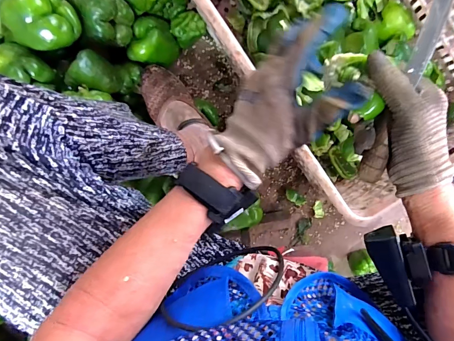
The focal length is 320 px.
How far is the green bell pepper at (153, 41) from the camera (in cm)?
61.9
